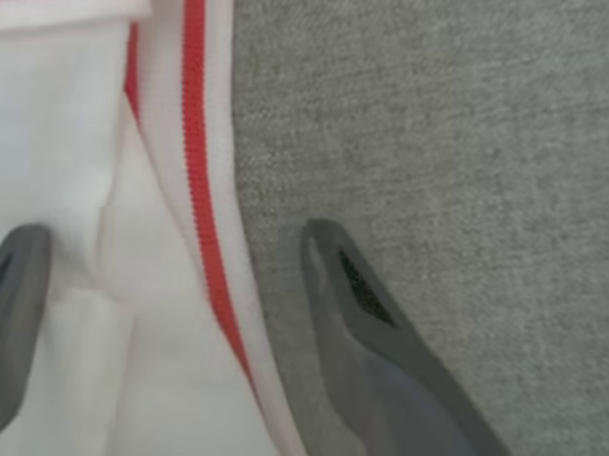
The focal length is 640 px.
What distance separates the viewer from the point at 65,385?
92mm

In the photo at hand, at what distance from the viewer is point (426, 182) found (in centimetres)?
9.9

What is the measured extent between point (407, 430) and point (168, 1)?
0.224 feet

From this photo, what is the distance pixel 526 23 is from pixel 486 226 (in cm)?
3.0

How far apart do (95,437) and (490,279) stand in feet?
0.211

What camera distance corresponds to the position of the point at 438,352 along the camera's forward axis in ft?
0.331

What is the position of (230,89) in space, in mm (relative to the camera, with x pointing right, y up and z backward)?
(-12, 22, -98)

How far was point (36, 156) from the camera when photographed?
0.298 feet

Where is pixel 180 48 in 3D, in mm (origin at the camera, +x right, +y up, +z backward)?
(-19, 27, -94)

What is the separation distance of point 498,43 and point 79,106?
0.063 metres

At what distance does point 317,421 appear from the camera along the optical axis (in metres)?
0.101

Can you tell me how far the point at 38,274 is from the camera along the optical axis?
88 mm

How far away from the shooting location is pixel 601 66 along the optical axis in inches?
3.88

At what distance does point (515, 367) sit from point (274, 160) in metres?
0.048

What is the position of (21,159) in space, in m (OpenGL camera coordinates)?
(-0.043, 0.011, -0.091)

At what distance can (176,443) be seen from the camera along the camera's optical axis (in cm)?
9.8

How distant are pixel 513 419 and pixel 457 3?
6.3 centimetres

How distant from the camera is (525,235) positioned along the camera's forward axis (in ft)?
0.327
